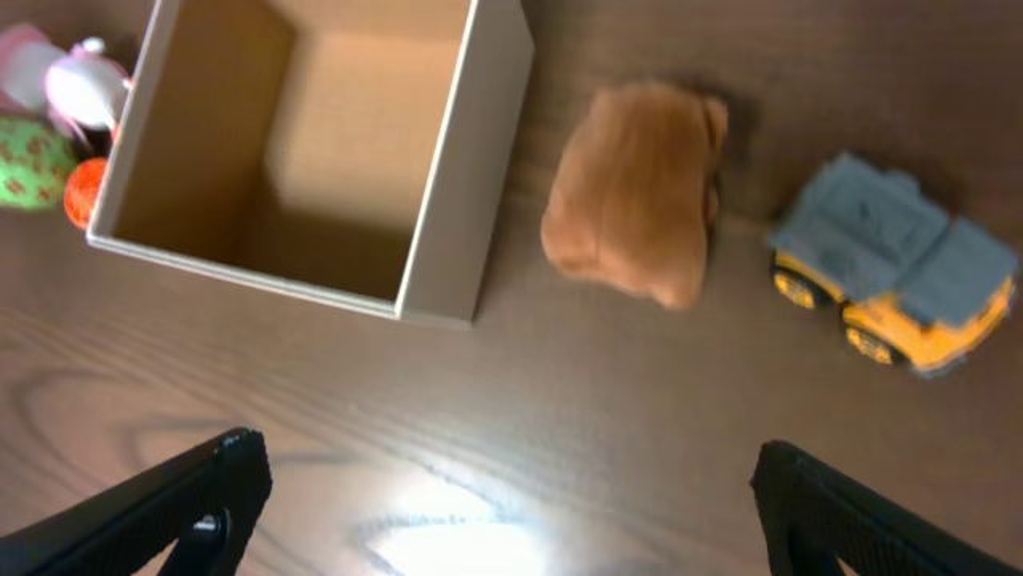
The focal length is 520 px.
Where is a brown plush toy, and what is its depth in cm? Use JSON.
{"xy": [630, 215], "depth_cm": 23.0}
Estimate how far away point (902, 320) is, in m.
0.227
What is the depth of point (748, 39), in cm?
30.6
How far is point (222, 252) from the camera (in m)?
0.350
